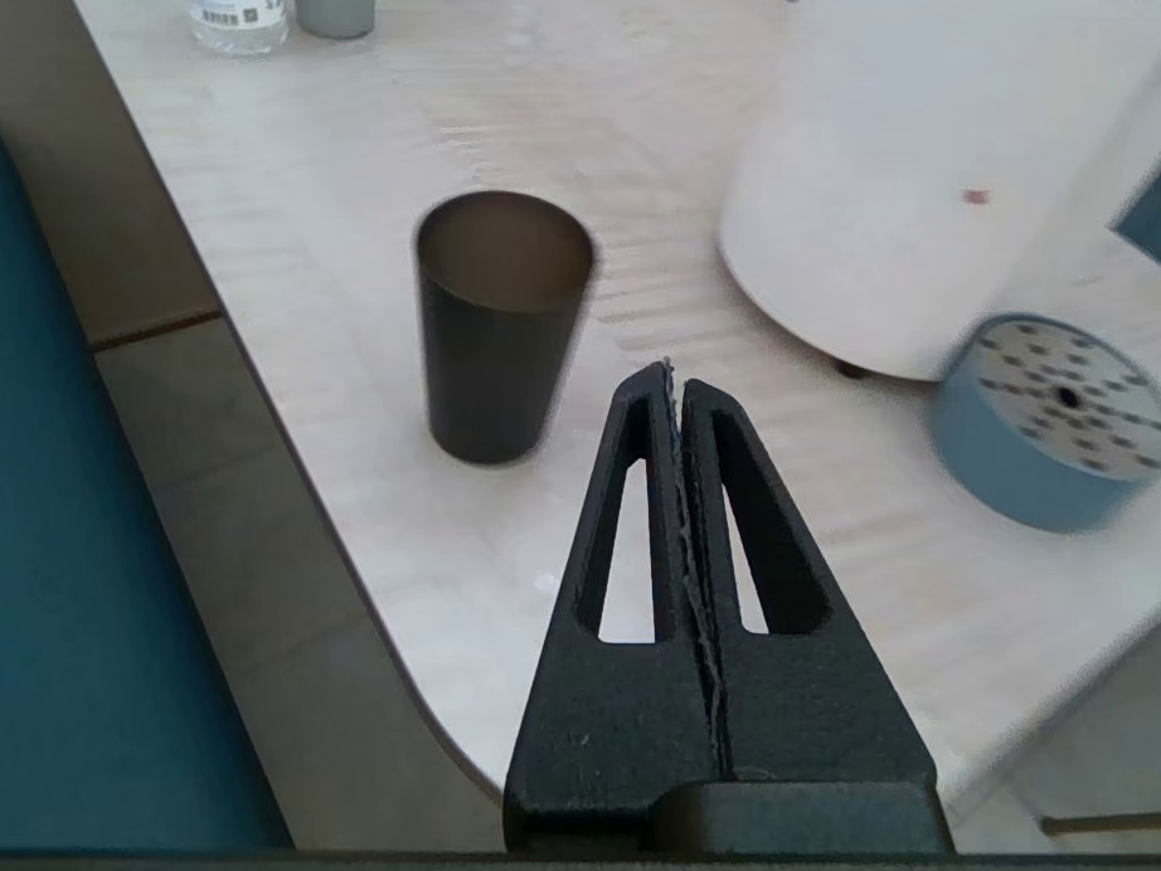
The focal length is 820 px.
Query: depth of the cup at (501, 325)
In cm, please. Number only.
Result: 33.2
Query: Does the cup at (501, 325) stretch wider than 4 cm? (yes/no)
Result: yes
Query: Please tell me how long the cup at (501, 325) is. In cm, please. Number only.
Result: 13.3
